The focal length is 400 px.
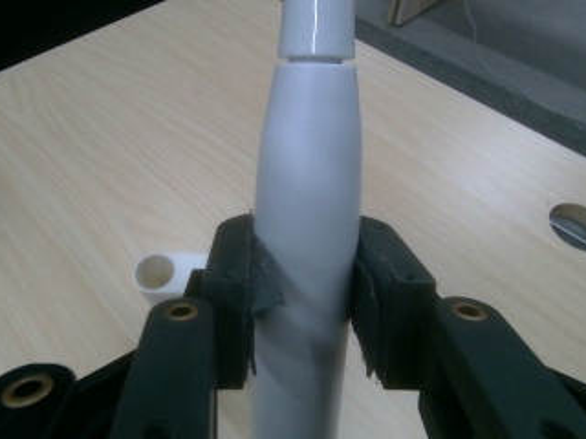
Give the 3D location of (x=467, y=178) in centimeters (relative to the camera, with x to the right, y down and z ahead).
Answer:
(15.5, -3.7, 36.6)

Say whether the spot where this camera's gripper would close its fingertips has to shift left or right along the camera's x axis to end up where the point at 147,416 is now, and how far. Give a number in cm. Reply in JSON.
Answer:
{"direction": "left", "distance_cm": 1.8}

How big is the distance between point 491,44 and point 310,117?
170.3 cm

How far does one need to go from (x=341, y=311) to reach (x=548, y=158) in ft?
1.248

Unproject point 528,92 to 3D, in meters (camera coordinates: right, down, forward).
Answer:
(0.769, -0.418, 1.360)

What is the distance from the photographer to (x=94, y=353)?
0.262m

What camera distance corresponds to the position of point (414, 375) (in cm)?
7.6

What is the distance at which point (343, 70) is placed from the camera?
8.1cm

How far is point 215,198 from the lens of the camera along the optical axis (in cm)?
33.9

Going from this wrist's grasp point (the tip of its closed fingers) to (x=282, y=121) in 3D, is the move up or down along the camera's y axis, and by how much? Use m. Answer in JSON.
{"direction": "up", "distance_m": 0.027}

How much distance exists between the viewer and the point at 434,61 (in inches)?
56.47

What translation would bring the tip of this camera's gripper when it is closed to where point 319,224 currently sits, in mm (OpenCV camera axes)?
(5, -6, -30)

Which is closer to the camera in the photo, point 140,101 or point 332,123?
point 332,123

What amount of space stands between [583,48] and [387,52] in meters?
0.704

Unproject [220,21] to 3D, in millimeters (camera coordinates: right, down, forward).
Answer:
(-91, -249, 491)

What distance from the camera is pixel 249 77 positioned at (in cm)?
43.1

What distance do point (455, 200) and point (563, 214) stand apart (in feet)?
0.315

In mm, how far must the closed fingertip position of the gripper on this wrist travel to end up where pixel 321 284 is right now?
29

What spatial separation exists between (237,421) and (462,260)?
20.5 cm

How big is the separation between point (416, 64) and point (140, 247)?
4.455 feet

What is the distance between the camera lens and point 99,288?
28.8 cm

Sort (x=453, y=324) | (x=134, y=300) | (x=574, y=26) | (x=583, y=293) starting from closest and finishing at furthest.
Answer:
(x=453, y=324), (x=134, y=300), (x=583, y=293), (x=574, y=26)

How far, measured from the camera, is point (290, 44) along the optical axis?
0.270 ft

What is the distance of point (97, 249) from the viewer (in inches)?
12.06

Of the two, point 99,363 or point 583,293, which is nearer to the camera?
point 99,363

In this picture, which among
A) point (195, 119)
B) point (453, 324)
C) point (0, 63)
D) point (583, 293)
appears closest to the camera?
point (453, 324)
